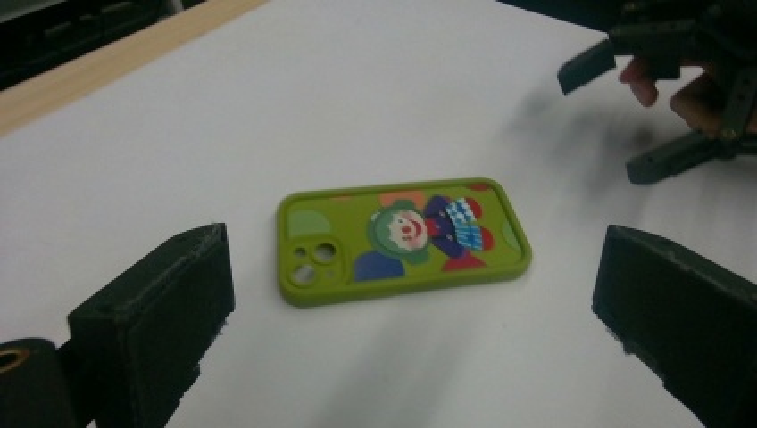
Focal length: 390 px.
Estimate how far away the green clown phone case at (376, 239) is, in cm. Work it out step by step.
Real size ≈ 15.0 cm
Edge pixels: (278, 253), (517, 221)
Apparent size = √((517 - 278)² + (253 - 221)²) = 241 px
Distance from the camera = focal length × real size / apparent size = 390 × 15.0 / 241 = 24.3 cm
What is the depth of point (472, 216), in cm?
25.1
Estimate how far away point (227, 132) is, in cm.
30.3
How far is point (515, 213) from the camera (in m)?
0.253
